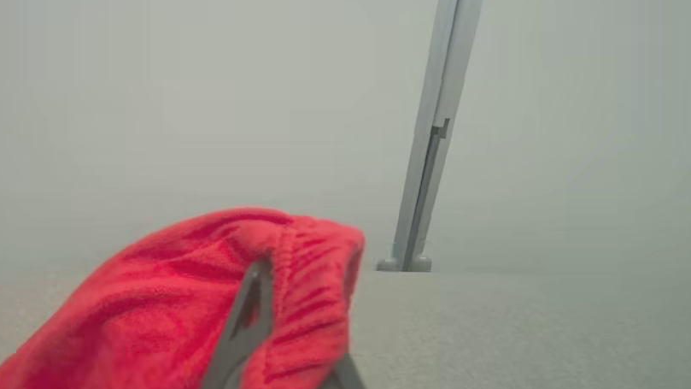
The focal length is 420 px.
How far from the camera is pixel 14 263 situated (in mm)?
664

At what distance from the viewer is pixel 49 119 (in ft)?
2.003

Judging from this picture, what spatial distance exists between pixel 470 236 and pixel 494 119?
0.225m

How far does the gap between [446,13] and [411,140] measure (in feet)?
0.651

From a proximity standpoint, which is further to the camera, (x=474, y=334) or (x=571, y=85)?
(x=571, y=85)

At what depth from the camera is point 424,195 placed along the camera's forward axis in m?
0.805

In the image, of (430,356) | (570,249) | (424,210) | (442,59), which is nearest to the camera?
(430,356)

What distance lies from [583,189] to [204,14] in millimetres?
742

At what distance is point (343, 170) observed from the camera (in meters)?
0.743

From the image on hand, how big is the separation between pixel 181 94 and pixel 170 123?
4.9cm

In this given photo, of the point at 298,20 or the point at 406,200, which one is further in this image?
the point at 406,200

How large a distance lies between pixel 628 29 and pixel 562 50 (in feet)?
0.375

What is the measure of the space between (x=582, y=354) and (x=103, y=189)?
0.692 meters

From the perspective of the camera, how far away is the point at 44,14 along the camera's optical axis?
0.568 metres

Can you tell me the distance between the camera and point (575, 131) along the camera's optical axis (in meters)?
0.810

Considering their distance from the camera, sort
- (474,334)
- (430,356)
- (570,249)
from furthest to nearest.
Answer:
(570,249)
(474,334)
(430,356)

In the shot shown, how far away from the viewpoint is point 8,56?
571 mm

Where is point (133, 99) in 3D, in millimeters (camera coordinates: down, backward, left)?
(-148, -631, 327)

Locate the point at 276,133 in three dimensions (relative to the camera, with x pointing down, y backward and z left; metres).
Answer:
(-0.099, -0.696, 0.114)

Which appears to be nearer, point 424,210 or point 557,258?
point 424,210

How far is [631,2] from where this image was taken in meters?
0.750

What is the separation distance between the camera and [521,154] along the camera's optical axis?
0.808 meters

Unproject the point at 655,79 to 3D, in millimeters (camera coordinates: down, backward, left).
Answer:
(-197, -803, -533)
